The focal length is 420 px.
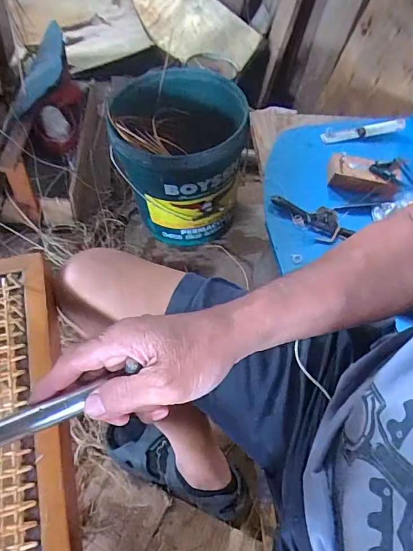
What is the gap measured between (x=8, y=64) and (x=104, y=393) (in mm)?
1291

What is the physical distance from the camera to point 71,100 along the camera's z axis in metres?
1.436

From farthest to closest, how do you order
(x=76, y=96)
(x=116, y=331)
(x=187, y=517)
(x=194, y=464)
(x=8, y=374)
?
(x=76, y=96), (x=187, y=517), (x=194, y=464), (x=8, y=374), (x=116, y=331)

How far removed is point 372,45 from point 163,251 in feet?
2.391

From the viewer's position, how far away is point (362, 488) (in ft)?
0.968

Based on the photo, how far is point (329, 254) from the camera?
37.0cm

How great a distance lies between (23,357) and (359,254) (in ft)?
1.139

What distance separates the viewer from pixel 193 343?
0.944 ft

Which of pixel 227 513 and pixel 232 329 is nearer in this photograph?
pixel 232 329

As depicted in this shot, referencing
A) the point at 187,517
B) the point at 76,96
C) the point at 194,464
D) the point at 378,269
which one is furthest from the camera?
the point at 76,96

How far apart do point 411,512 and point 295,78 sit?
1372 mm

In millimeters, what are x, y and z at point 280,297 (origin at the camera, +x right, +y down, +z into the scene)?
(58, 17, 326)

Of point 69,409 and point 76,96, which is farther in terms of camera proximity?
point 76,96

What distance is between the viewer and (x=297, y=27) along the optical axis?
122.1 cm

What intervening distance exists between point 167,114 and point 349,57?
1.638 ft

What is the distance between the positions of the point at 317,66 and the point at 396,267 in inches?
48.18

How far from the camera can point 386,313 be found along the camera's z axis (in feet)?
1.234

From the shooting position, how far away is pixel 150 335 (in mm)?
286

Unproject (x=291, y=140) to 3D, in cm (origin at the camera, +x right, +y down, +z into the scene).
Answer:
(16.6, -26.1, 80.6)

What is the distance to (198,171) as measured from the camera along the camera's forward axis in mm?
857

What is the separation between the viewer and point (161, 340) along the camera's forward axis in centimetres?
28.5

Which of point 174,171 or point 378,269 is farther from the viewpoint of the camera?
point 174,171

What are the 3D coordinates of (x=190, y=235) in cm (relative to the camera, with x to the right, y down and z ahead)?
(-3.9, -10.1, 103.6)
